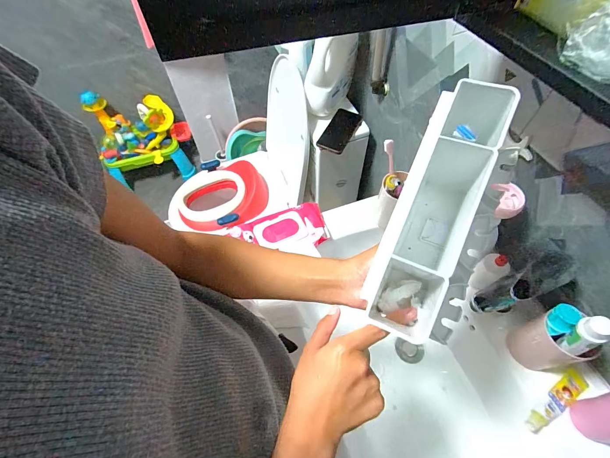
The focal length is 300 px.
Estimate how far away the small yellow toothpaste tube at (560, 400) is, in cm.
46.2
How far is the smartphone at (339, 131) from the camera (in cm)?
85.3
